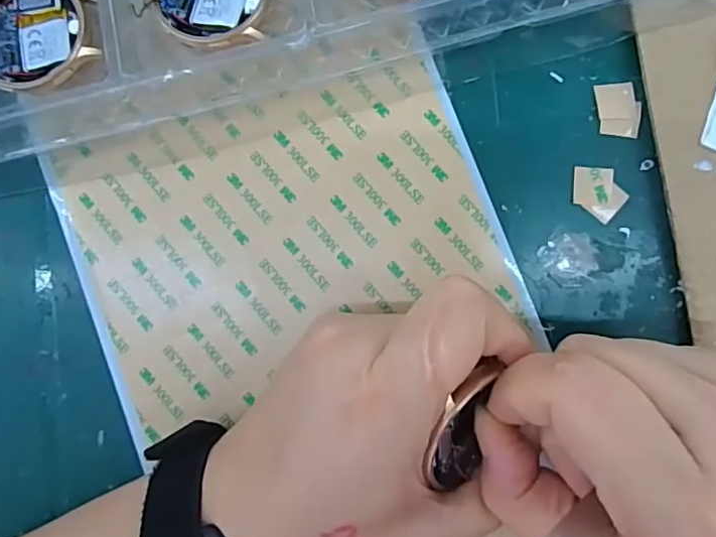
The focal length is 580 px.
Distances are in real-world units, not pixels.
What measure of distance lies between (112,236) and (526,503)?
0.185 metres

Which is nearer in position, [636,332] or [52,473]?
[636,332]

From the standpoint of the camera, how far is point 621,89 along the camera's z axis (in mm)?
225

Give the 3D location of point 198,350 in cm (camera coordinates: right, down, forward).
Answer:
(-6.4, 3.2, 24.6)

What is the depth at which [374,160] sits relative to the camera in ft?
0.777

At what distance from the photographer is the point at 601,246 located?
0.753ft

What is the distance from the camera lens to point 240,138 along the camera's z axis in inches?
9.52

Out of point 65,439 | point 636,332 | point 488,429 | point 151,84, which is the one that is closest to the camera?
point 488,429

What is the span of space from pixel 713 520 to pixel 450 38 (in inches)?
7.11

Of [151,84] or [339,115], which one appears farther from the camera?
[339,115]

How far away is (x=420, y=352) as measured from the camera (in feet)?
0.533

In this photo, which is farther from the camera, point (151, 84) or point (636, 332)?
point (636, 332)

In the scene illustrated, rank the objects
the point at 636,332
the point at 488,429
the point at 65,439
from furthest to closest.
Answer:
1. the point at 65,439
2. the point at 636,332
3. the point at 488,429

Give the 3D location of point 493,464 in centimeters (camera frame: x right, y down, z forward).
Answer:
(4.1, 5.8, 18.0)

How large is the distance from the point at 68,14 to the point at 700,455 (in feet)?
0.815

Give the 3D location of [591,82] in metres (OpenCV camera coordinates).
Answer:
(0.095, -0.076, 0.227)

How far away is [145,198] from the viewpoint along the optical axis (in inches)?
9.64

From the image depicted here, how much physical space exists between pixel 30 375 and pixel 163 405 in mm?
57

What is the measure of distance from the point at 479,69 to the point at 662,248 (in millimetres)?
102

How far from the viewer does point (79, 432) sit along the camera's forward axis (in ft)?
0.829

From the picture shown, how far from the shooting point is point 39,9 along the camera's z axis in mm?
219

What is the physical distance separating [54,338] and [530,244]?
199mm

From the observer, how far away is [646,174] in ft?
0.745
